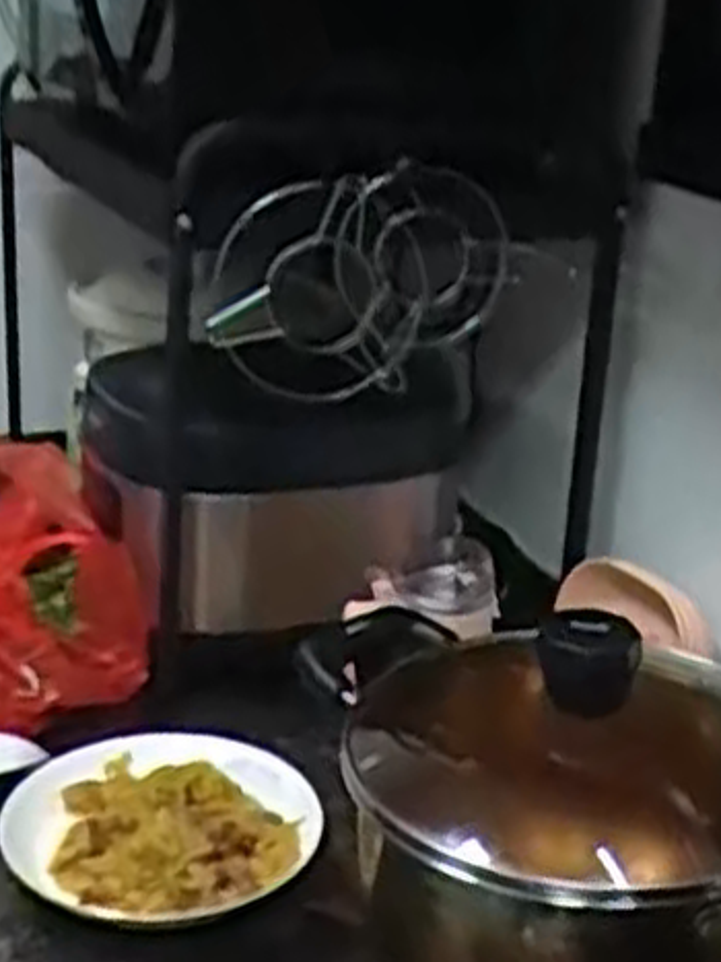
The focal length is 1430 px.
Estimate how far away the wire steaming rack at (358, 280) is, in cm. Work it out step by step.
Endpoints: (205, 282), (512, 280)
True size: about 20.5 cm
Size in the image = sqrt((512 - 205)^2 + (282 - 280)^2) = 307 px
Depth = focal length * true size / size in the image = 1430 * 20.5 / 307 = 95.5 cm
